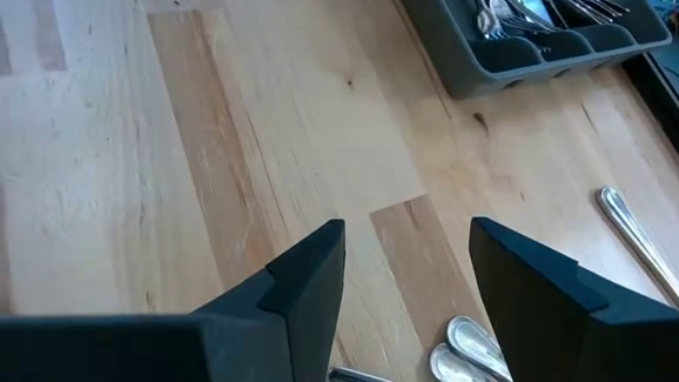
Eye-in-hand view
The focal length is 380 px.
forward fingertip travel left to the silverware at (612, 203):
17.6 cm
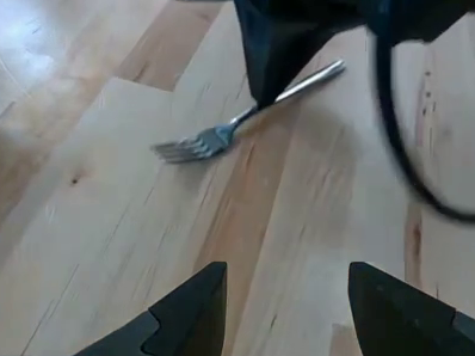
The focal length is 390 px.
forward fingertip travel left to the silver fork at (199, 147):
14.2 cm
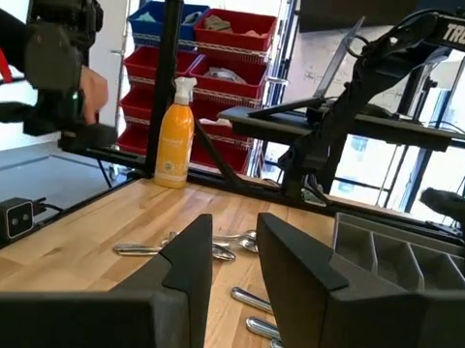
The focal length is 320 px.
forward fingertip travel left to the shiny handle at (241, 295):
21.8 cm
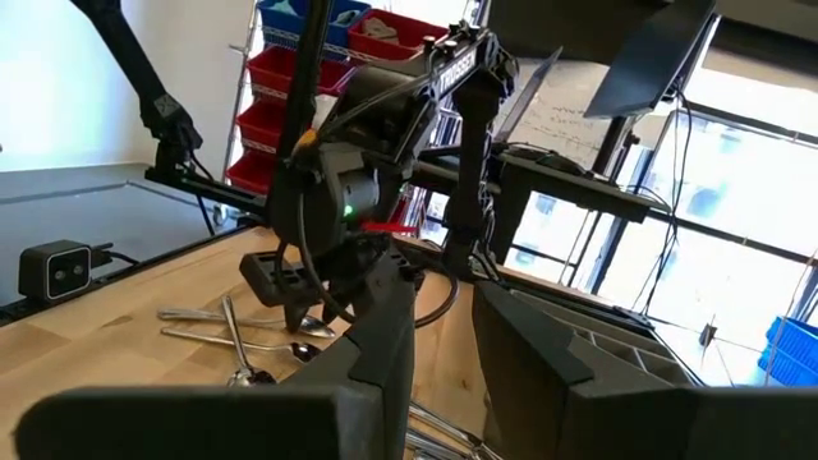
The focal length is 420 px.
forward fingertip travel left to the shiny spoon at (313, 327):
30.6 cm
